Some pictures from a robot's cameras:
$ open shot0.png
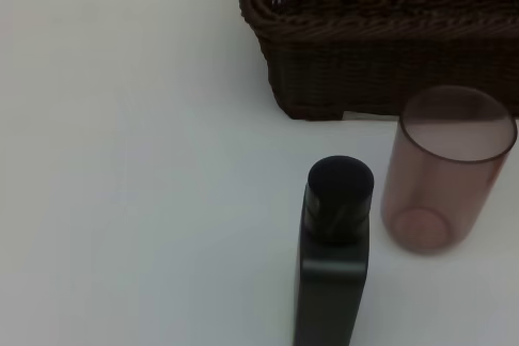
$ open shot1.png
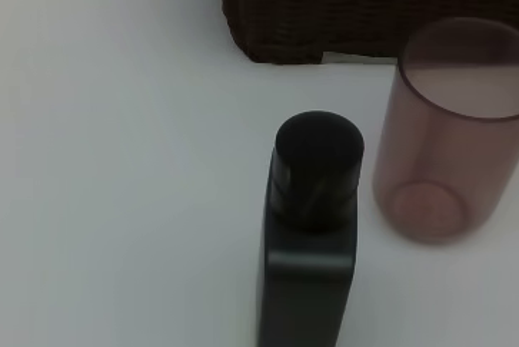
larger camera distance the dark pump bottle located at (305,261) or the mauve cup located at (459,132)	mauve cup
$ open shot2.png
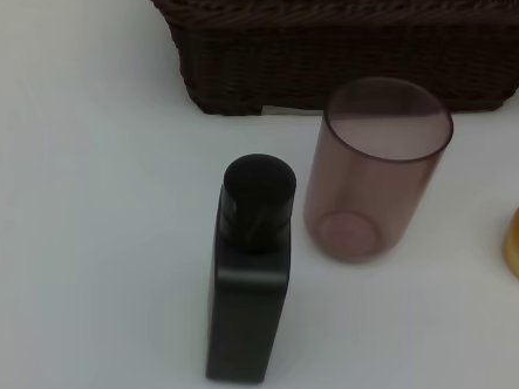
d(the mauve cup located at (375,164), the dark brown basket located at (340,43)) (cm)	12.0
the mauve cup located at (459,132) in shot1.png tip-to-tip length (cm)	10.7
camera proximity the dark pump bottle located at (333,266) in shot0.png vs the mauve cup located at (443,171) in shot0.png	dark pump bottle
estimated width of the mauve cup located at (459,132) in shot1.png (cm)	6.1
